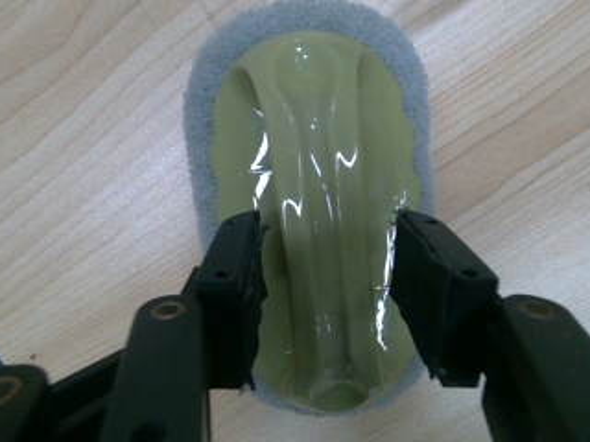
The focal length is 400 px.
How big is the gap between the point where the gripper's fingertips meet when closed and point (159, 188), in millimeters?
72

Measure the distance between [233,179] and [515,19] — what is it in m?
0.12

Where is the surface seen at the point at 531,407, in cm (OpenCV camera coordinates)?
(3.3, 2.6, 5.6)

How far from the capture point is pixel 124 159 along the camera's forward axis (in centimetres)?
14.9

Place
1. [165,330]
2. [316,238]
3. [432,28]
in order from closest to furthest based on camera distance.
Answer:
[165,330]
[316,238]
[432,28]

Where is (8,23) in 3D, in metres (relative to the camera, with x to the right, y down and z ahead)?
(-0.106, -0.073, 0.144)

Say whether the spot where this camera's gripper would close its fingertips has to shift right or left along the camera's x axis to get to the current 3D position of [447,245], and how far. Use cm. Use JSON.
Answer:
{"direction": "right", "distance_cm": 2.4}

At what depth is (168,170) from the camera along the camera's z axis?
150 millimetres

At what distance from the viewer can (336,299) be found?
0.10 meters

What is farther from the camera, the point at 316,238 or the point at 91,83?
the point at 91,83

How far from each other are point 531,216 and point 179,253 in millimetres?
133

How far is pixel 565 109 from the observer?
0.14 meters

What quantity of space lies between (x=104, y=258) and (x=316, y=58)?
114 mm

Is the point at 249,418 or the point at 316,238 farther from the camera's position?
the point at 249,418

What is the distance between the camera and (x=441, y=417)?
0.521 feet

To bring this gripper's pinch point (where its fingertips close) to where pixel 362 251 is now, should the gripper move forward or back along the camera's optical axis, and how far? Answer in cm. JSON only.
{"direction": "back", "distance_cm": 1.8}

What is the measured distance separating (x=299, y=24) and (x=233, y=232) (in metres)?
0.08

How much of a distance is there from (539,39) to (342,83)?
0.10 m

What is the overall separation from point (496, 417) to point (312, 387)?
0.06m

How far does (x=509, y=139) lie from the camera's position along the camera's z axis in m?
0.15

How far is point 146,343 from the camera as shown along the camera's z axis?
62mm

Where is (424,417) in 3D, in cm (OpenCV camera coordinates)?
(5.1, 7.8, 15.9)

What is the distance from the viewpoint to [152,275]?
15.4 cm

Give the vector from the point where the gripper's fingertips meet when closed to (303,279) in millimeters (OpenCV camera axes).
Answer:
(-6, 6, -19)

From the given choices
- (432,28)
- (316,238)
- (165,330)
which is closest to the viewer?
(165,330)

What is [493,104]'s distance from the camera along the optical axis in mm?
145

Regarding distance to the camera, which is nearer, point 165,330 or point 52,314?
point 165,330
